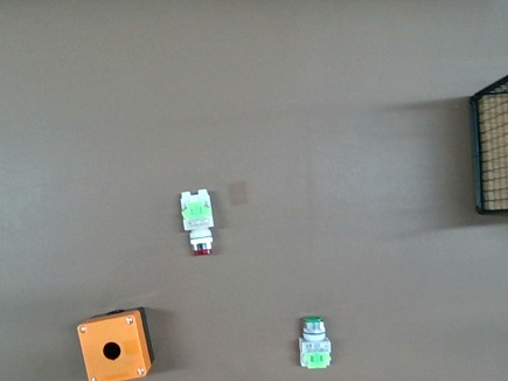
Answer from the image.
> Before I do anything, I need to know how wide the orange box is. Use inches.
3.2 in.
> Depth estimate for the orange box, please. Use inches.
21.7 in.
